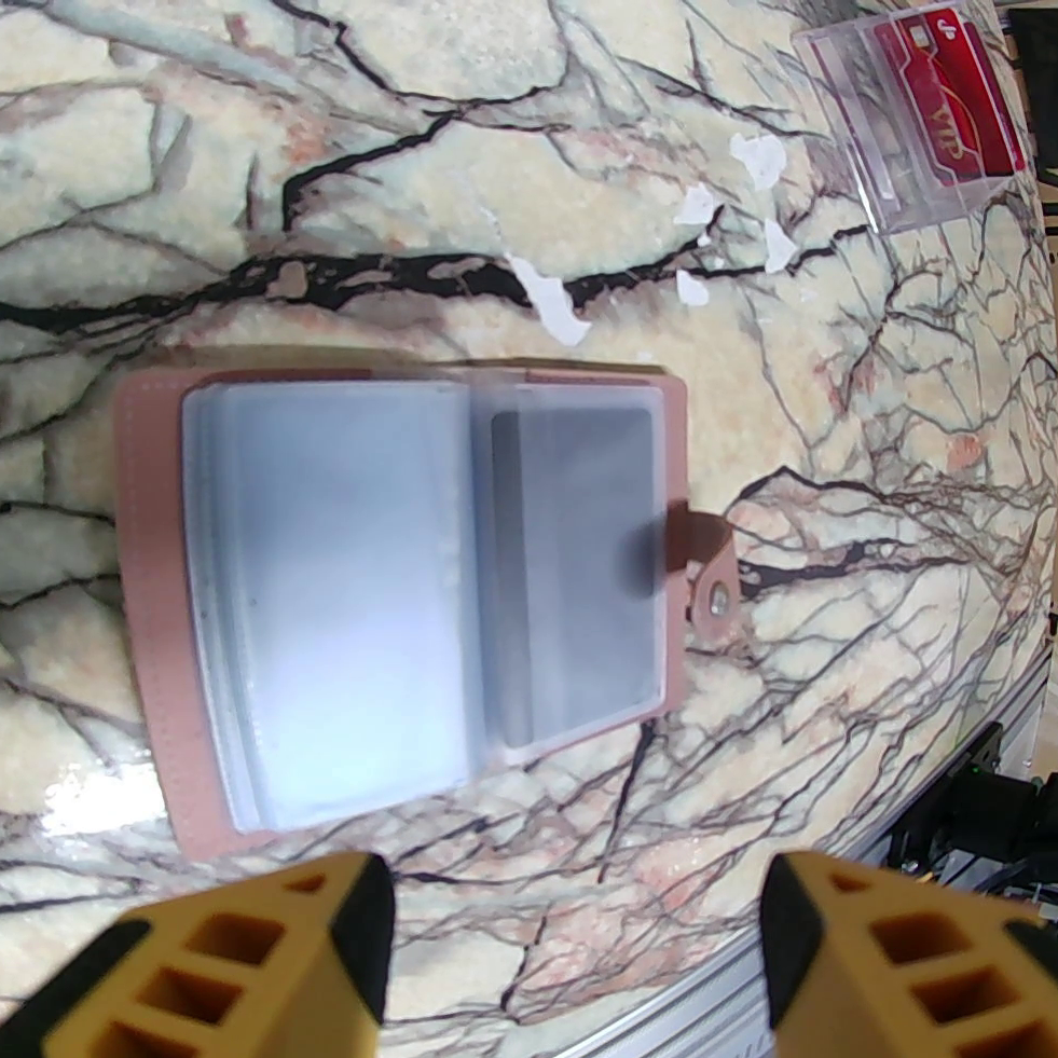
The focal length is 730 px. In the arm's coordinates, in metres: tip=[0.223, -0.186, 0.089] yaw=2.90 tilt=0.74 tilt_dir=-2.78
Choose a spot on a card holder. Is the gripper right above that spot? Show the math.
Card holder: at (157, 603)
Going straight down, the gripper lands at: (344, 719)
Offset right in the picture ≈ -0.038 m
Offset up in the picture ≈ 0.029 m
Picture right, in the arm's axes = (cos(yaw), sin(yaw)) = (cos(2.90), sin(2.90)) = (-0.971, 0.239)
Picture up, in the arm's axes = (-sin(yaw), cos(yaw)) = (-0.239, -0.971)
Move = offset right × picture right + offset up × picture up = -0.038 × (-0.971, 0.239) + 0.029 × (-0.239, -0.971) = (0.030, -0.037) m
Goal = tip + move = (0.223, -0.186) + (0.030, -0.037) = (0.253, -0.223) m
Distance to move = √(0.030² + (-0.037)²) = 0.048 m
Lined up (within 0.02 m)? 0.048 ≥ 0.02, so no
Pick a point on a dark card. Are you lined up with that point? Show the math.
Dark card: at (582, 561)
Going straight down, the gripper lands at: (344, 719)
Offset right in the picture ≈ 0.068 m
Offset up in the picture ≈ 0.030 m
Picture right, in the arm's axes = (cos(yaw), sin(yaw)) = (cos(2.90), sin(2.90)) = (-0.971, 0.239)
Picture up, in the arm's axes = (-sin(yaw), cos(yaw)) = (-0.239, -0.971)
Move = offset right × picture right + offset up × picture up = 0.068 × (-0.971, 0.239) + 0.030 × (-0.239, -0.971) = (-0.073, -0.013) m
Goal = tip + move = (0.223, -0.186) + (-0.073, -0.013) = (0.150, -0.199) m
Distance to move = √((-0.073)² + (-0.013)²) = 0.074 m
Lined up (within 0.02 m)? 0.074 ≥ 0.02, so no
